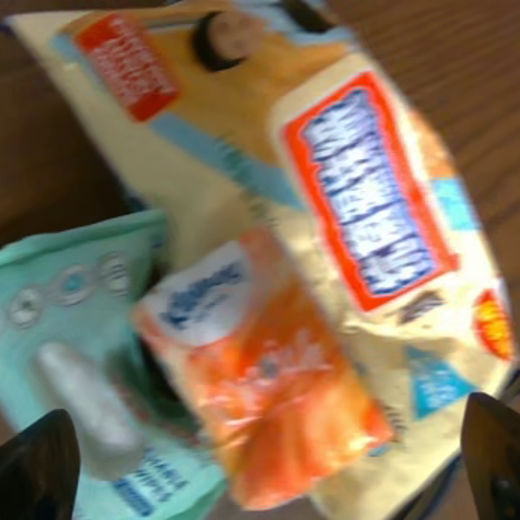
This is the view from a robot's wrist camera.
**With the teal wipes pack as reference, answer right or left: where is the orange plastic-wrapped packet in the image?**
right

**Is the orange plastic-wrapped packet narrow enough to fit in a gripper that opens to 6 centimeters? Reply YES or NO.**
YES

